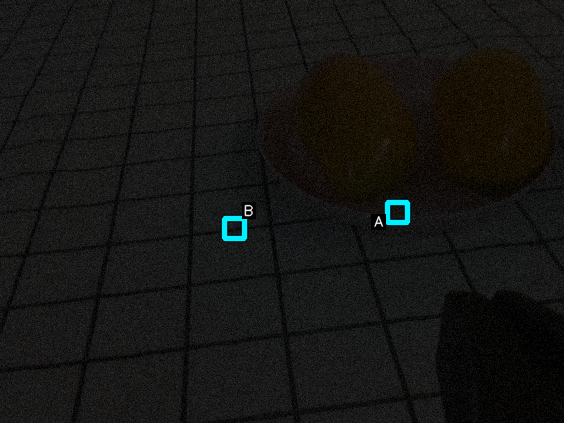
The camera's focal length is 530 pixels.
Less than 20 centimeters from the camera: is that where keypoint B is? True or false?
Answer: false
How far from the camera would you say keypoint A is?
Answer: 30.7 centimeters
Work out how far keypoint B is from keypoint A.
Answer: 9.6 centimeters
